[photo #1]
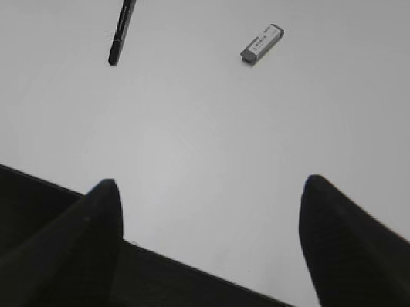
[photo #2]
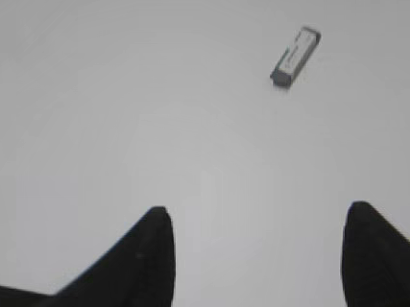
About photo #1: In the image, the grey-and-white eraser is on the right.
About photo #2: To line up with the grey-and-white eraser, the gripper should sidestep right.
